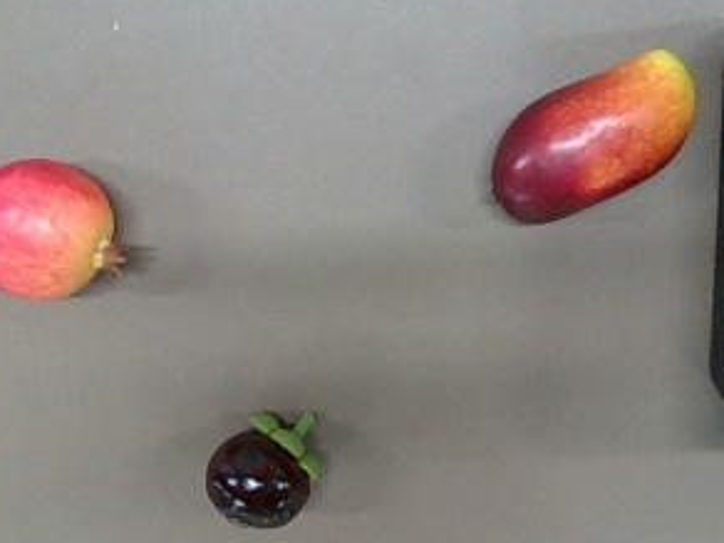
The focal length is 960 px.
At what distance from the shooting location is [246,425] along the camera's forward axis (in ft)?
1.944

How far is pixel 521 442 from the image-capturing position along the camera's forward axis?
59.0cm

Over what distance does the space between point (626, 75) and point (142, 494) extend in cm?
38.3

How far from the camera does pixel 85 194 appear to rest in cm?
51.9

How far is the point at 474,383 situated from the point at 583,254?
0.101 meters

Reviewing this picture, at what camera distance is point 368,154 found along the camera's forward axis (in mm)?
549

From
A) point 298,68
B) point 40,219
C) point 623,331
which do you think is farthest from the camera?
point 623,331

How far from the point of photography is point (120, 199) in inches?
22.05

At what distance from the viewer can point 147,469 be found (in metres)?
0.603

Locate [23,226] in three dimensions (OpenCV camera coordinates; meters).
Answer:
(-0.173, -0.023, 0.494)

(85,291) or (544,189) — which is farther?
(85,291)

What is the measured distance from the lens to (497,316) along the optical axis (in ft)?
1.873

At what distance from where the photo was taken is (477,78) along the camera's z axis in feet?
1.762

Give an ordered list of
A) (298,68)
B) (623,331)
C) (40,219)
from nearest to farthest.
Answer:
(40,219)
(298,68)
(623,331)

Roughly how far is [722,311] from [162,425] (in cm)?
34.1

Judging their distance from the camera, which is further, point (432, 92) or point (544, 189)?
point (432, 92)

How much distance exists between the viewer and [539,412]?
586mm

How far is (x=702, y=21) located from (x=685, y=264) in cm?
13.9

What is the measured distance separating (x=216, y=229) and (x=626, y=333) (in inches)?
9.85

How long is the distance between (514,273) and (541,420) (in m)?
0.094

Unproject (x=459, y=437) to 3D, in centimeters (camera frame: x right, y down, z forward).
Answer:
(6.0, 10.2, 59.0)

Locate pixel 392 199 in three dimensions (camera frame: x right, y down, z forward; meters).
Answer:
(0.018, -0.042, 0.555)
